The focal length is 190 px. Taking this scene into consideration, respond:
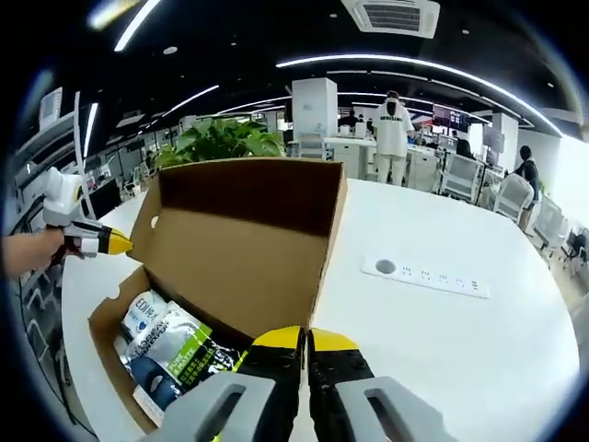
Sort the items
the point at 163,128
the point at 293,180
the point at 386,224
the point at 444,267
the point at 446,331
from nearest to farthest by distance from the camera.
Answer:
1. the point at 293,180
2. the point at 446,331
3. the point at 444,267
4. the point at 386,224
5. the point at 163,128

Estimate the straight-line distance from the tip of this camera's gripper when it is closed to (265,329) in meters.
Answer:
0.062

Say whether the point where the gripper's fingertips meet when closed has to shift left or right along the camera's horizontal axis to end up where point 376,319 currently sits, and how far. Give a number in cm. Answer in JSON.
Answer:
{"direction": "right", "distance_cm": 9.8}

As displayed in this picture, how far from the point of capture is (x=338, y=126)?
15.958 feet

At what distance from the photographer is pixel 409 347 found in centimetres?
21.0

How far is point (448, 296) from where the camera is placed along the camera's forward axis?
0.274m

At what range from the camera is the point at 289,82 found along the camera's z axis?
4.181 metres

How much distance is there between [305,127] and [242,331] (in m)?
5.595

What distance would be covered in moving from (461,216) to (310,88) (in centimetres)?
535.8

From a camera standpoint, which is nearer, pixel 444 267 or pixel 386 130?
pixel 444 267

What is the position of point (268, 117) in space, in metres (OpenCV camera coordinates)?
(-1.136, -3.815, 5.255)

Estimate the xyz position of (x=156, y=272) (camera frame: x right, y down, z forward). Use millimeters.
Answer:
(-219, 52, 226)

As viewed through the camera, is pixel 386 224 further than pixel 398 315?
Yes

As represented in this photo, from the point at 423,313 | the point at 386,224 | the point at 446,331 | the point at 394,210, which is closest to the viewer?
the point at 446,331

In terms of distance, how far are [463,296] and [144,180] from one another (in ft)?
19.147

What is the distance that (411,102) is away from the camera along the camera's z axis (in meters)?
4.355

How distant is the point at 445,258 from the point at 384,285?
0.640ft

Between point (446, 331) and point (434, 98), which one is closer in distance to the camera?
point (446, 331)

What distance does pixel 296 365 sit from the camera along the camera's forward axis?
0.070 m

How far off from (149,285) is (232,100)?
6568 millimetres

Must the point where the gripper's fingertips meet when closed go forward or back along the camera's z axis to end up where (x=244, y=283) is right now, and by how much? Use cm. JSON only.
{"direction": "forward", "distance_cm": 5.4}

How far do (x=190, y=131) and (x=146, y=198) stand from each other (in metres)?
0.219

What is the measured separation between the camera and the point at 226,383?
0.051 meters

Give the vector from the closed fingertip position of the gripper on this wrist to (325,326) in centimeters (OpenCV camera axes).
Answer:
(1.9, 7.3, 13.1)

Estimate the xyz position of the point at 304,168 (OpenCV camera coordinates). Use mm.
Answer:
(0, -56, 153)

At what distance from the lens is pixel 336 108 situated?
15.327 feet

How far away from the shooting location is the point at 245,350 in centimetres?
16.8
